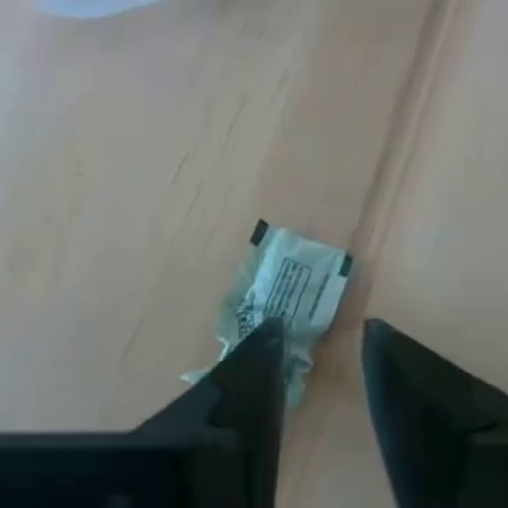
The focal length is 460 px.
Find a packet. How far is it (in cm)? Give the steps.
Location: (287, 288)
Edge pixels: (229, 293), (324, 331)
Span in the image = sqrt((324 - 229)^2 + (331 - 293)^2) = 102 px
True span ≈ 2.8 cm
Depth = focal length * true span / span in the image = 460 * 2.8 / 102 = 12.6 cm
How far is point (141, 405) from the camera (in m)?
0.122
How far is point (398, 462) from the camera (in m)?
0.083
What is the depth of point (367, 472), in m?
0.119
